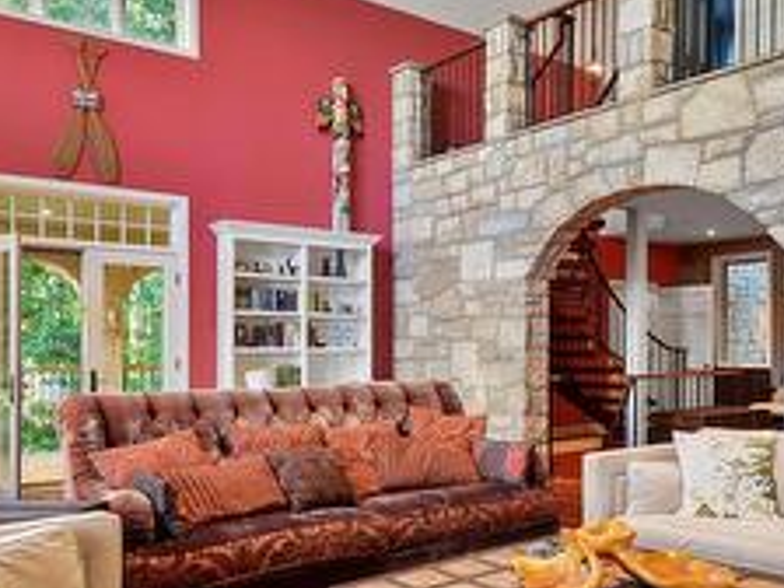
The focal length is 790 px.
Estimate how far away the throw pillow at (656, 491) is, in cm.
369.1
